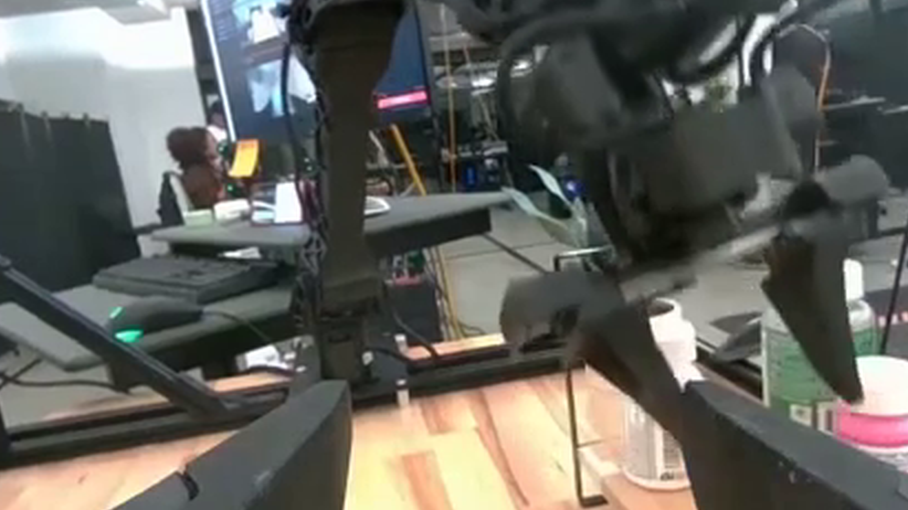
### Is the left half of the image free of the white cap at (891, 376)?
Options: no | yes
yes

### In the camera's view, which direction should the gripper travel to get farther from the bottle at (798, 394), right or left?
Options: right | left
left

